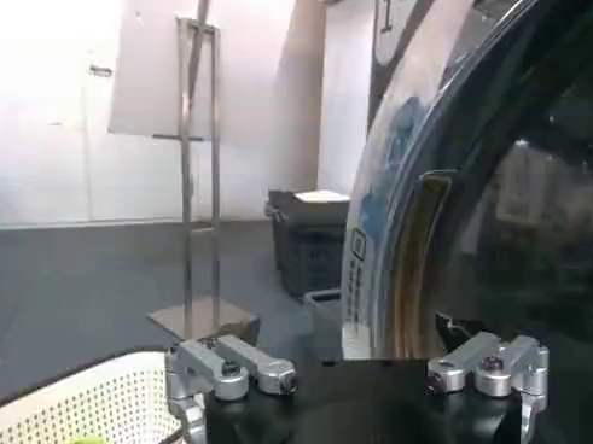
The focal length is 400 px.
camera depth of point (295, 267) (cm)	172
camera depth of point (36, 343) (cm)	134
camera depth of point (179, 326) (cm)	149
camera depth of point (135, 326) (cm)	149
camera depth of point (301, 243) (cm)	167
